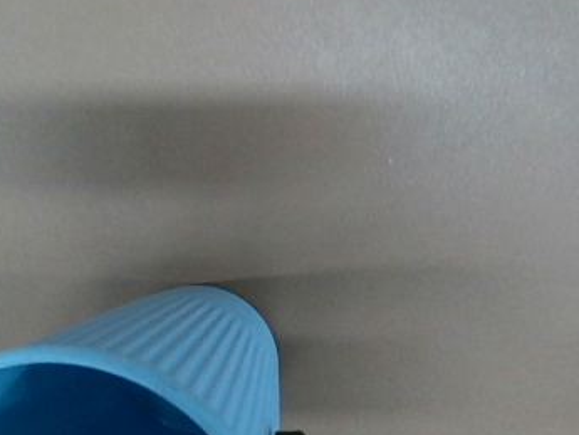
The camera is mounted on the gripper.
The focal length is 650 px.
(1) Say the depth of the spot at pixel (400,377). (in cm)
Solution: 22.7
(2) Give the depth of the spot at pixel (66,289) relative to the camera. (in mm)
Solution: 228
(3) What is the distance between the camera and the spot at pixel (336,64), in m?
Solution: 0.210
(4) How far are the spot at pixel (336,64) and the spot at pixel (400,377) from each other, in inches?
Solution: 4.3
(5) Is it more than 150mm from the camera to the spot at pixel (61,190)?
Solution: Yes
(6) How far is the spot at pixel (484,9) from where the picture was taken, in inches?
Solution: 8.0
